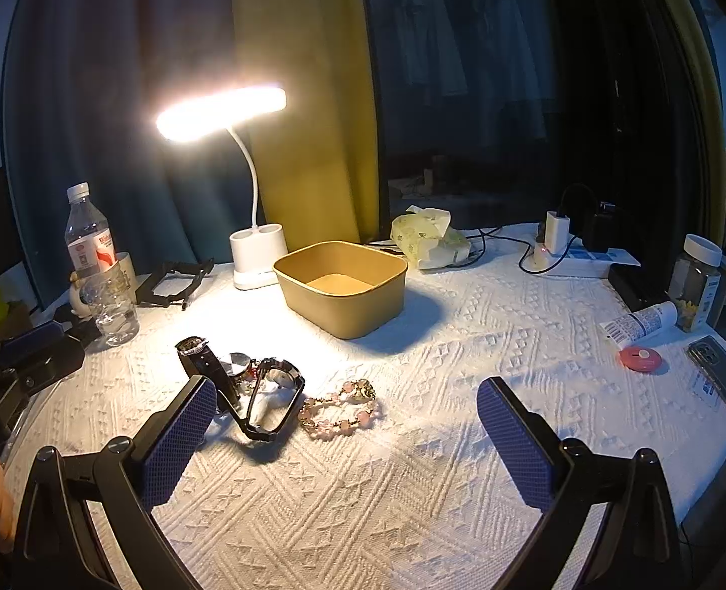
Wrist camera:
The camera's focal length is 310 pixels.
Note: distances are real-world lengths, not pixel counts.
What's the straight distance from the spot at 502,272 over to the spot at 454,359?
0.212 m

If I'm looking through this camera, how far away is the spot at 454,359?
0.277 m

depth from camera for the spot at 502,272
0.425 m

